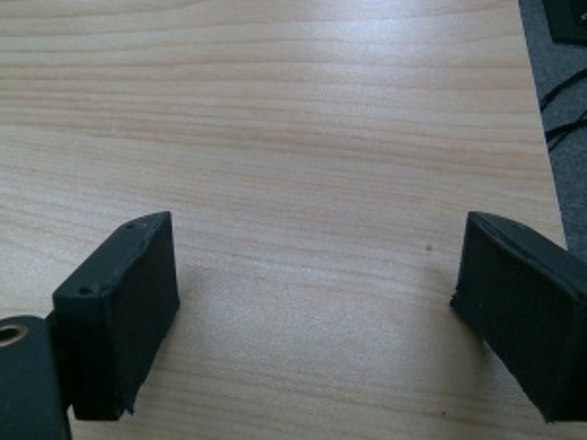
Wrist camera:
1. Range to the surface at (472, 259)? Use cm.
It's 8.5 centimeters away.
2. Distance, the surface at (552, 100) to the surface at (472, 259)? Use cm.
Just about 127.8 centimeters.
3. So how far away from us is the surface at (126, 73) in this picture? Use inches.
It's roughly 5.6 inches from the lens.
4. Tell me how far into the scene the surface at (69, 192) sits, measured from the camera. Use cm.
It's 11.9 centimeters away.
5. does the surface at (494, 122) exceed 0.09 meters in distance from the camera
yes
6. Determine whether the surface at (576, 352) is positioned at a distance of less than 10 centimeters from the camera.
yes
